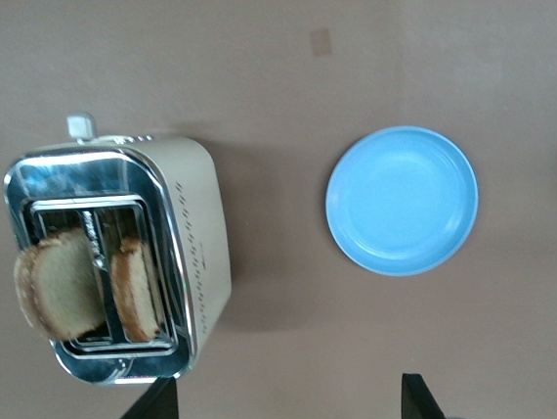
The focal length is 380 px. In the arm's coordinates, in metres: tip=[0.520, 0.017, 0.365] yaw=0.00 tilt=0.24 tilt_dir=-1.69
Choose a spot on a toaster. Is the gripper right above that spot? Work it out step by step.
Toaster: at (147, 188)
Spot straight below the gripper: (315, 197)
Error right in the picture ~ -0.145 m
Error up in the picture ~ 0.050 m
Picture right, in the arm's axes = (cos(yaw), sin(yaw)) = (cos(0.00), sin(0.00)) = (1.000, 0.000)
Picture up, in the arm's axes = (-sin(yaw), cos(yaw)) = (0.000, 1.000)
Move = error right * picture right + error up * picture up = -0.145 * (1.000, 0.000) + 0.050 * (0.000, 1.000) = (-0.145, 0.050) m
Target = tip + move = (0.520, 0.017) + (-0.145, 0.050) = (0.375, 0.067) m
Length of the move = sqrt((-0.145)**2 + 0.050**2) = 0.153 m
Lined up (within 0.02 m)? 0.153 >= 0.02, so no
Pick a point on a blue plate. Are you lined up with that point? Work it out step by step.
Blue plate: at (403, 193)
Spot straight below the gripper: (315, 197)
Error right in the picture ~ 0.118 m
Error up in the picture ~ 0.007 m
Picture right, in the arm's axes = (cos(yaw), sin(yaw)) = (cos(0.00), sin(0.00)) = (1.000, 0.000)
Picture up, in the arm's axes = (-sin(yaw), cos(yaw)) = (0.000, 1.000)
Move = error right * picture right + error up * picture up = 0.118 * (1.000, 0.000) + 0.007 * (0.000, 1.000) = (0.118, 0.007) m
Target = tip + move = (0.520, 0.017) + (0.118, 0.007) = (0.638, 0.024) m
Length of the move = sqrt(0.118**2 + 0.007**2) = 0.118 m
Lined up (within 0.02 m)? 0.118 >= 0.02, so no
